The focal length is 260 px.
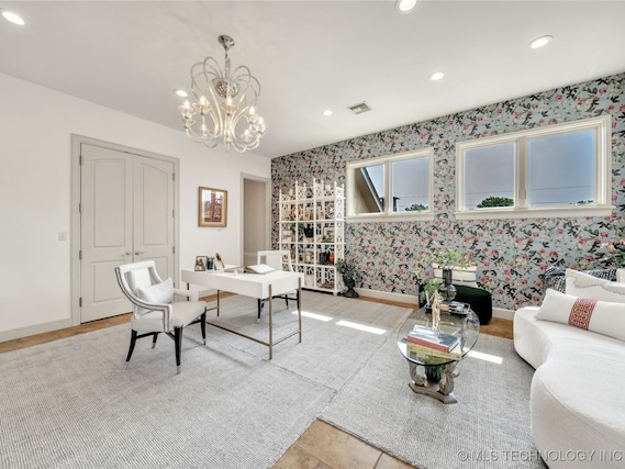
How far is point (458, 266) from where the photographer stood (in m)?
3.57

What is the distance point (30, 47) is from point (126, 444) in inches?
135

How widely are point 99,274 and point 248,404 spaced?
300 cm

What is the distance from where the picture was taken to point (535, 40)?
2324 millimetres

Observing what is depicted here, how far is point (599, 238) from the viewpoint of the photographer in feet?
9.98

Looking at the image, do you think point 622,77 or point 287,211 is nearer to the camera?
point 622,77

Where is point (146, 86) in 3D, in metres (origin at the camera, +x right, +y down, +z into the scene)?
(-1.95, -1.74, 2.95)

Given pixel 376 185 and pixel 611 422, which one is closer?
pixel 611 422

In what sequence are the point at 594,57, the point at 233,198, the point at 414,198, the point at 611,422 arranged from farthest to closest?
the point at 233,198, the point at 414,198, the point at 594,57, the point at 611,422

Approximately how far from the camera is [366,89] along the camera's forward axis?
10.2ft

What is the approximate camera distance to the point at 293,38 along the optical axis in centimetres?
225

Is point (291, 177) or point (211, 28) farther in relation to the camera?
point (291, 177)

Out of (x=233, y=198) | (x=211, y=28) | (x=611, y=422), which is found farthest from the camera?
(x=233, y=198)

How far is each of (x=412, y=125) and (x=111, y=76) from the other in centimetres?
406

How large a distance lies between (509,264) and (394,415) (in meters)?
2.87

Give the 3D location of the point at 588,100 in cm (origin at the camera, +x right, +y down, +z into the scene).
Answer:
(319, -156, 305)

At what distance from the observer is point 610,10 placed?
80.1 inches

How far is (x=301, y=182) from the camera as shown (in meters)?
5.48

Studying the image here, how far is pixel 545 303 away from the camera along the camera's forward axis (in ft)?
7.50

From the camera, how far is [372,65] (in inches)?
104

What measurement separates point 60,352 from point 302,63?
12.2 feet

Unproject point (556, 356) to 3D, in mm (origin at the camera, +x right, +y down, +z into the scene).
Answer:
(1528, 765, 1649)

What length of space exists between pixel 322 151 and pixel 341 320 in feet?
11.0
